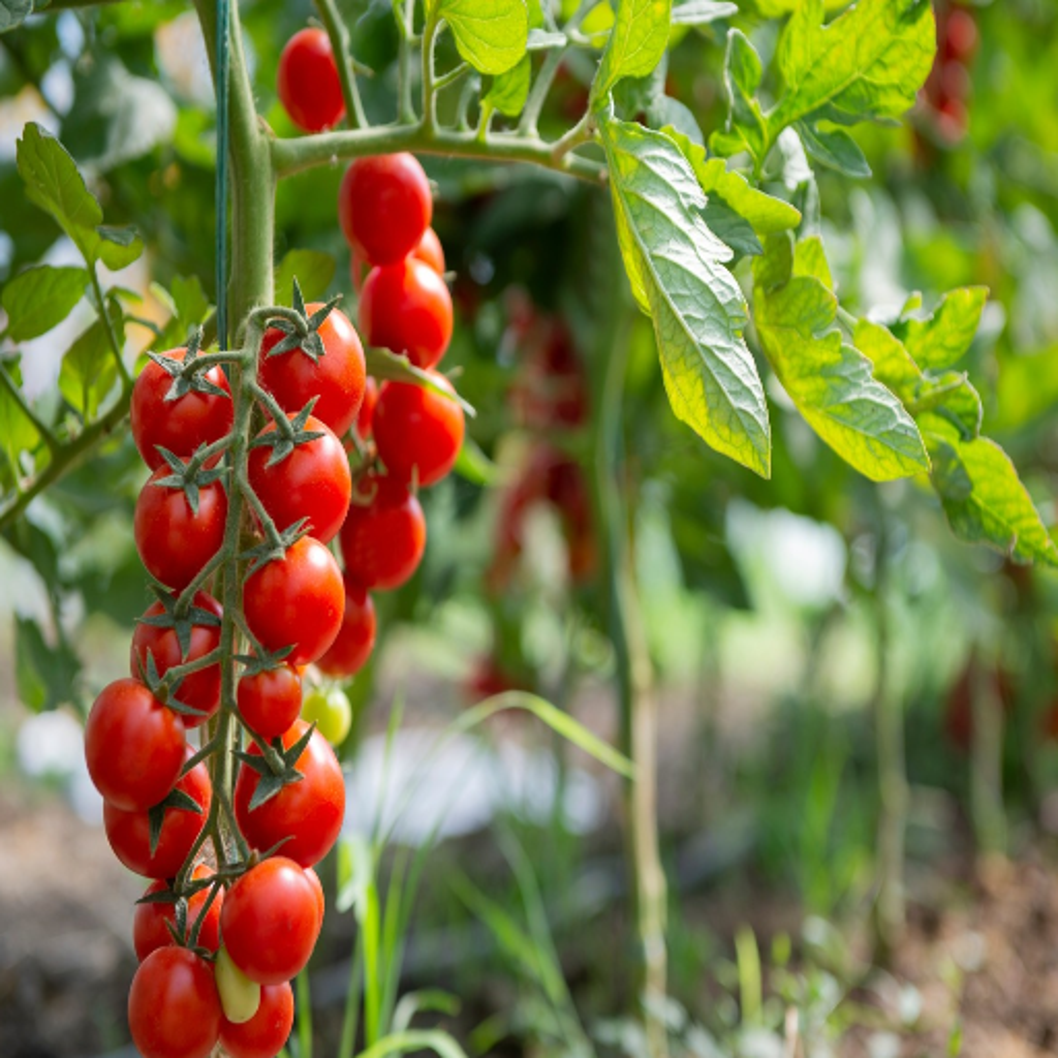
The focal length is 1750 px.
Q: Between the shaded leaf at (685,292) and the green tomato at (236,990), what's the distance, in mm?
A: 277mm
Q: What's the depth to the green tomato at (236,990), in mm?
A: 581mm
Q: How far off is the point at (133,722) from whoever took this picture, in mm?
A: 570mm
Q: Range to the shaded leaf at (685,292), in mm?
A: 595mm
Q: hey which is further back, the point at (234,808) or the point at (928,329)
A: the point at (928,329)
